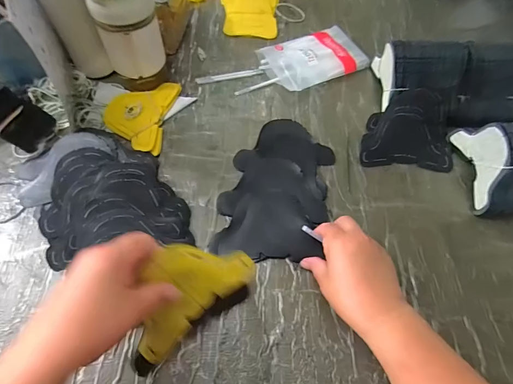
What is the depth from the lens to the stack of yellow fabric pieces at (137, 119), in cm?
47.9
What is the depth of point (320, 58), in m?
0.542
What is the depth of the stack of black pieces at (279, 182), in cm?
42.8
